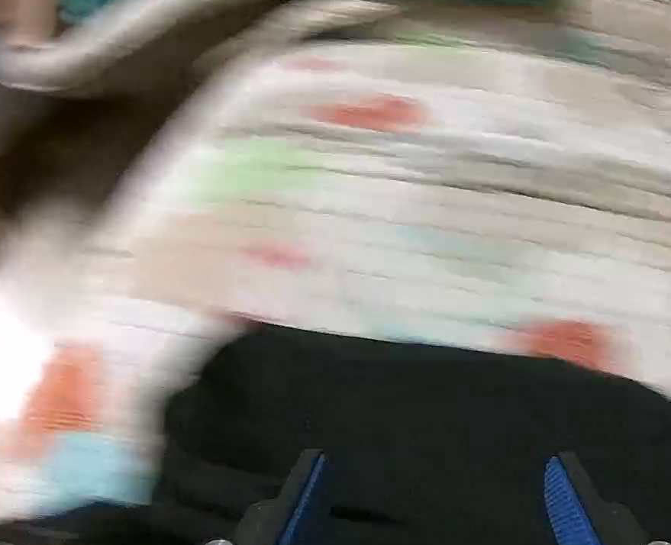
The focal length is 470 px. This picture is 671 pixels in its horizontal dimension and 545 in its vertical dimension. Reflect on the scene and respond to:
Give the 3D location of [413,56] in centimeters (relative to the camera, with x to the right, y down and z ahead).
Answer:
(6.6, -21.2, 41.9)

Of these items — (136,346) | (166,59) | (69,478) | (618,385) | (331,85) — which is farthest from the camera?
(166,59)

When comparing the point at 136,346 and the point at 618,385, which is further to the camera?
the point at 136,346

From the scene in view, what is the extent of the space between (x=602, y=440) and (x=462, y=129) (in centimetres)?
23.6

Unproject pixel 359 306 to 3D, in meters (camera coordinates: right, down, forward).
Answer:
(0.013, 0.018, 0.254)

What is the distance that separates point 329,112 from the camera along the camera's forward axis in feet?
1.209

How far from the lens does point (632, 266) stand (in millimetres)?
236

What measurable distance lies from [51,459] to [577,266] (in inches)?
13.11

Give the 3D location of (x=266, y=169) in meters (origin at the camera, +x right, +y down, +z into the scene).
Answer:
(-0.053, -0.076, 0.338)

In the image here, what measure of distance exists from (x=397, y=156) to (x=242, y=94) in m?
0.199

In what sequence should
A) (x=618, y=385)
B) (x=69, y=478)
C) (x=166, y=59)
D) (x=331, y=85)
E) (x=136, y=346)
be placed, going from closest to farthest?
(x=618, y=385) → (x=69, y=478) → (x=136, y=346) → (x=331, y=85) → (x=166, y=59)

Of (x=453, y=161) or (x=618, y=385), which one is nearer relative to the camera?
(x=618, y=385)

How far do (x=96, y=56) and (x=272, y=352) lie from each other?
2.027 ft

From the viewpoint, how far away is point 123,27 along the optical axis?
0.540 metres

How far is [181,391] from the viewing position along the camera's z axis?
22.9 cm

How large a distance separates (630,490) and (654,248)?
6.41 inches

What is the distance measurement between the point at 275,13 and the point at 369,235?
1.337ft

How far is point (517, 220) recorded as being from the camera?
27.4 cm

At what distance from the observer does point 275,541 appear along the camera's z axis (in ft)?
0.256

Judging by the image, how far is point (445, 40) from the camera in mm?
445

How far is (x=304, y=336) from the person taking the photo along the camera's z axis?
0.227 metres

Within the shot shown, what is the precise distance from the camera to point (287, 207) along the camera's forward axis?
309 mm

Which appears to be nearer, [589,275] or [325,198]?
[589,275]
